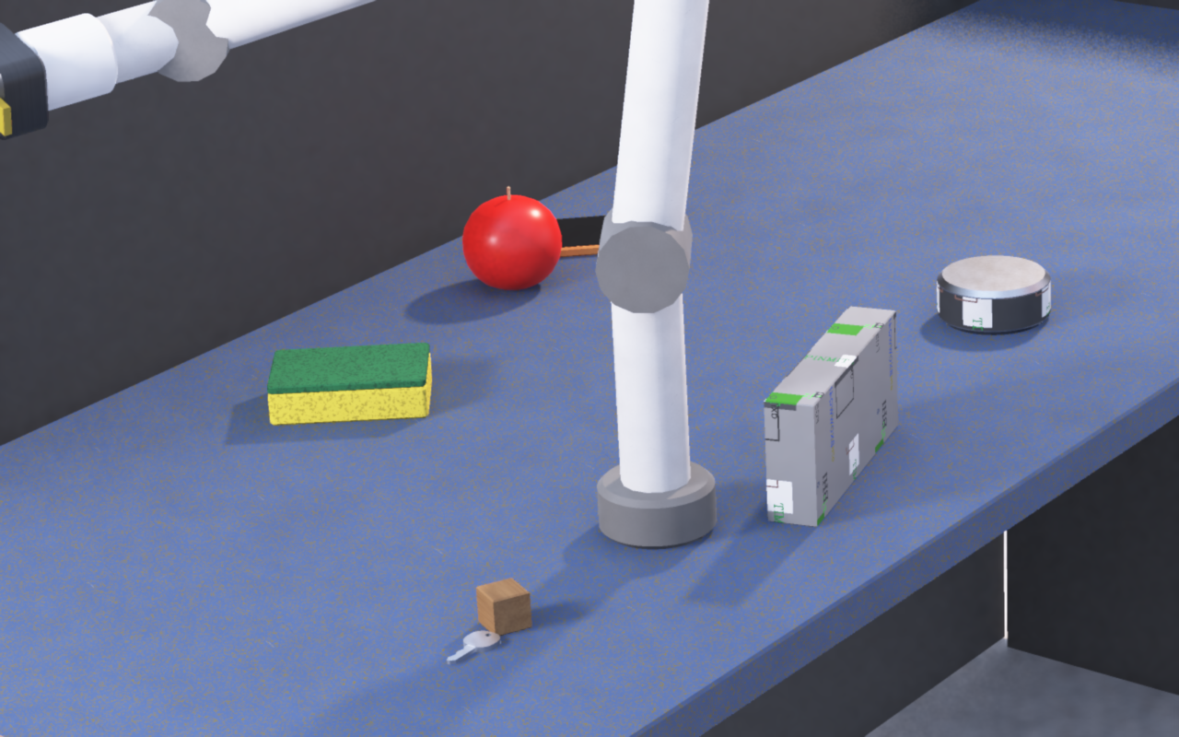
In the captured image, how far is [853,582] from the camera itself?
7.030 feet

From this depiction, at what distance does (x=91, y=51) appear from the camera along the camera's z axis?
2219mm

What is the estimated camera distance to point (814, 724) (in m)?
3.433

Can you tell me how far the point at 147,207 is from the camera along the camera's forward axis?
2535 millimetres

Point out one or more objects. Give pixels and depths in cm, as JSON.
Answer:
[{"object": "can", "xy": [994, 295], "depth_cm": 250.9}, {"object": "box", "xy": [831, 415], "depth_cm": 222.7}]

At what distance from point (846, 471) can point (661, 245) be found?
0.791 feet

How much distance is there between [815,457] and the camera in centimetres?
220.5

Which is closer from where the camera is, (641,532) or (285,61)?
(641,532)

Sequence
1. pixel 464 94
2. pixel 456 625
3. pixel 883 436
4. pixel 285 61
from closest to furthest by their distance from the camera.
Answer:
pixel 456 625
pixel 883 436
pixel 285 61
pixel 464 94

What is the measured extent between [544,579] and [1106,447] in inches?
17.32

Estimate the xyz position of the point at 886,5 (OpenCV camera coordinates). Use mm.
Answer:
(288, -353, 3279)

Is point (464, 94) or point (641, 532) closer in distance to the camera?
point (641, 532)

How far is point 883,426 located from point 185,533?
19.12 inches

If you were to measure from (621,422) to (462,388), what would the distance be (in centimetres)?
30.6

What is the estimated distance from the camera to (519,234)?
2625 mm

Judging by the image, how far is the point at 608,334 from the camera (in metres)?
2.566

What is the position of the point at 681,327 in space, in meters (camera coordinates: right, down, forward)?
(0.059, -0.026, 2.176)

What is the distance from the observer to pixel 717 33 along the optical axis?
306.8 centimetres
